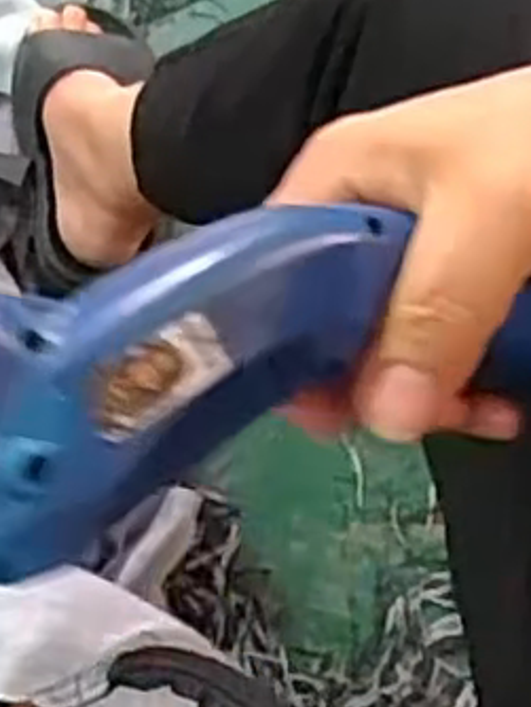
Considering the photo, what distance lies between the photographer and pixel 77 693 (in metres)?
0.262

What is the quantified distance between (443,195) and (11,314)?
10.3 cm

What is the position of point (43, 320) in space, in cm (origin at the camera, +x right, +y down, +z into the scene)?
(-4.4, -0.7, 25.4)

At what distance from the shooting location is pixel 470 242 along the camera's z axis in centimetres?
28.0

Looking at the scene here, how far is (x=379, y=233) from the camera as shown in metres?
0.288

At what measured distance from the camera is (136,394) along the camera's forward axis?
25.0 cm

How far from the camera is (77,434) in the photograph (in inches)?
9.62

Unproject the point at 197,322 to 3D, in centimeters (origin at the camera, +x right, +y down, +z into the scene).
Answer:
(-1.4, -0.6, 25.6)

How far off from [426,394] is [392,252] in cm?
3.3

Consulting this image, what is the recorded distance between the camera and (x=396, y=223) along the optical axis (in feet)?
0.980

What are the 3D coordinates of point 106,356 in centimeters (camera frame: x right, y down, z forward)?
(-3.1, 0.0, 24.8)

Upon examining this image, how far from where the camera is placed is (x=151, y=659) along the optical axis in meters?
0.271

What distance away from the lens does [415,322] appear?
0.919 feet

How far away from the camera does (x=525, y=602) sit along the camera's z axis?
1.547ft
